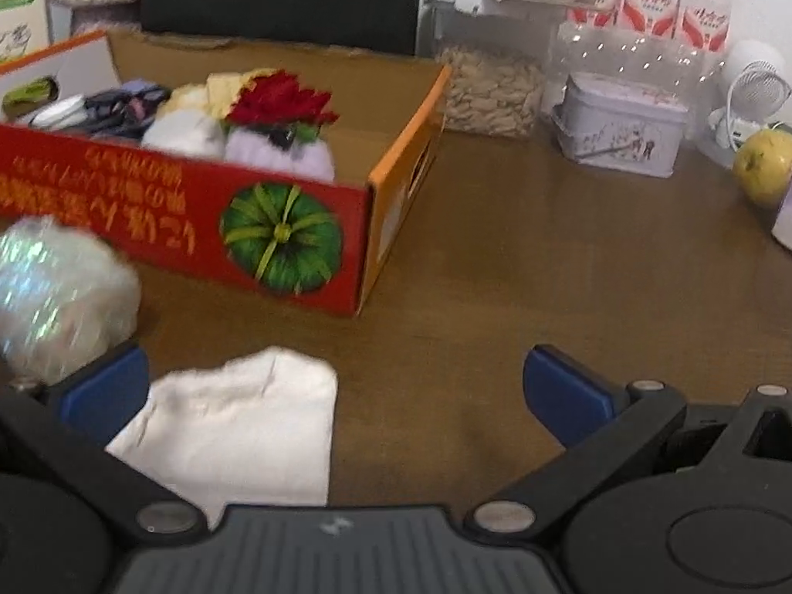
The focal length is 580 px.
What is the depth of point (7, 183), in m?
0.299
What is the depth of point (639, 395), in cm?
8.6
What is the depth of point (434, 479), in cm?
18.7
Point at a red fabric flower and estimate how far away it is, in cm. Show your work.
Location: (274, 100)
Opposite edges: (238, 98), (330, 99)
Size in pixels = sqrt((330 - 238)**2 + (99 - 98)**2) = 92 px
Actual size ~ 5.0 cm
Depth = focal length * actual size / size in pixels = 580 * 5.0 / 92 = 31.5 cm
